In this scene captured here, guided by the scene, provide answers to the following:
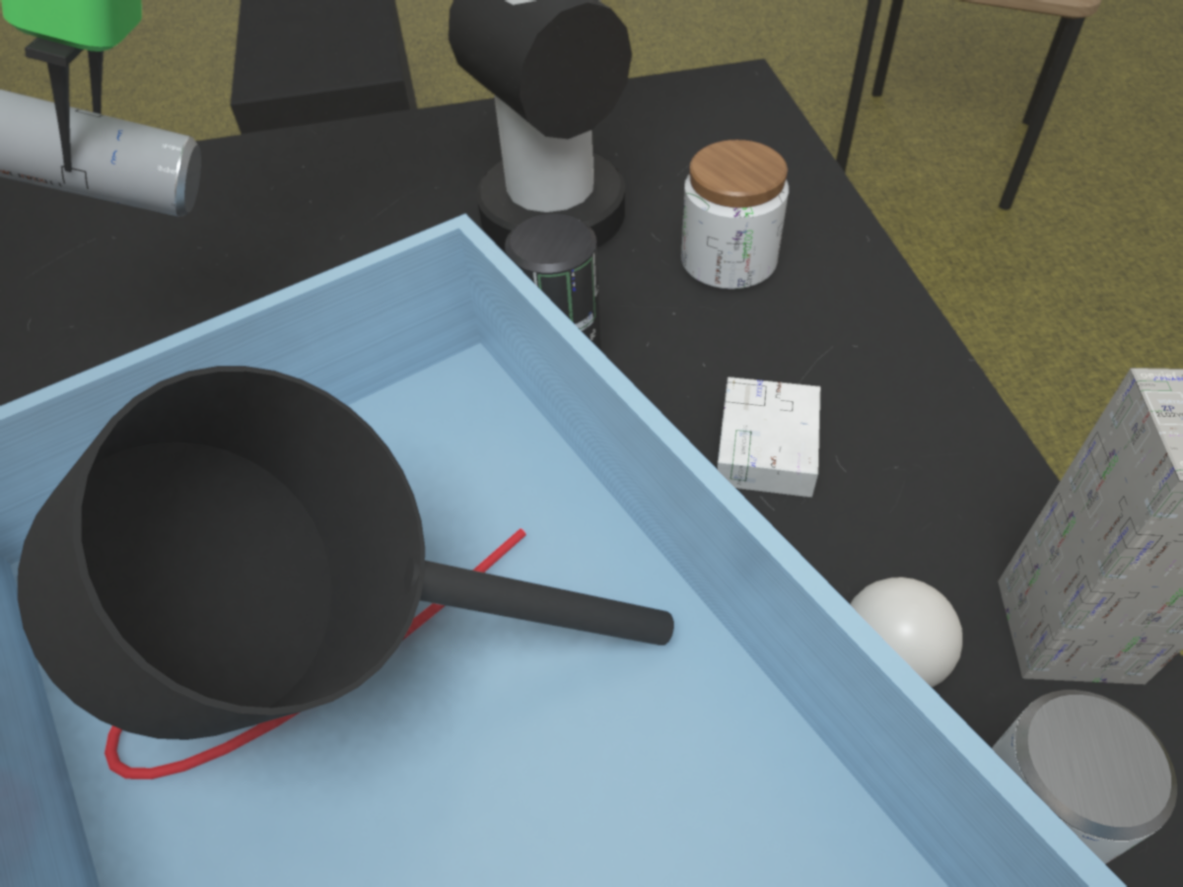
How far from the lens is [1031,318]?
1.76 metres

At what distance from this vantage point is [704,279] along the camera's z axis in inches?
30.17

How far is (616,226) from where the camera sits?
816mm

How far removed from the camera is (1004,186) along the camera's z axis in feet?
6.72

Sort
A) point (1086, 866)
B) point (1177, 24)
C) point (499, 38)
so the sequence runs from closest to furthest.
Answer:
1. point (1086, 866)
2. point (499, 38)
3. point (1177, 24)

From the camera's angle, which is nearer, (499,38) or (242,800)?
(242,800)

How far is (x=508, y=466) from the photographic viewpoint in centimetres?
65.1

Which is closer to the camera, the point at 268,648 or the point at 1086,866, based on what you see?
the point at 1086,866

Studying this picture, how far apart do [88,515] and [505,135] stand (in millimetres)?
468

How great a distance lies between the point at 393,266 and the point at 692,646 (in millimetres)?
339

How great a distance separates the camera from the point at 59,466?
585 mm

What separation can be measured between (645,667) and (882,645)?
168mm

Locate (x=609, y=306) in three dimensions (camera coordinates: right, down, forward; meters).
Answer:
(0.016, -0.120, 0.764)

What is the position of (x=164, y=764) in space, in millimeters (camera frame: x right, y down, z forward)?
(-252, 190, 519)

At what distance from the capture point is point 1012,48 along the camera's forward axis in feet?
8.04

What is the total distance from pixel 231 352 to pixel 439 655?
25.3 centimetres

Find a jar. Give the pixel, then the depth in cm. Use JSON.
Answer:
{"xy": [733, 214], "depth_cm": 70.7}

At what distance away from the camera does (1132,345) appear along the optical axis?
1.71m
